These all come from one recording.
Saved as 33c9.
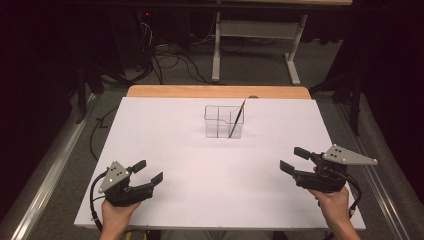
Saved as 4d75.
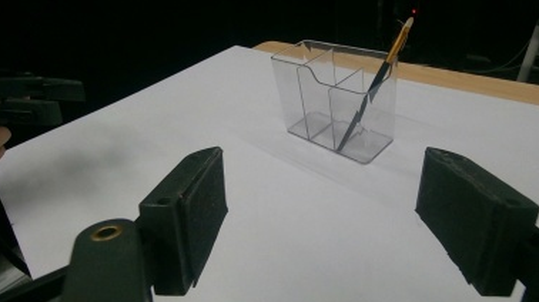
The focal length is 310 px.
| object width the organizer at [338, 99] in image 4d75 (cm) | 13.3 |
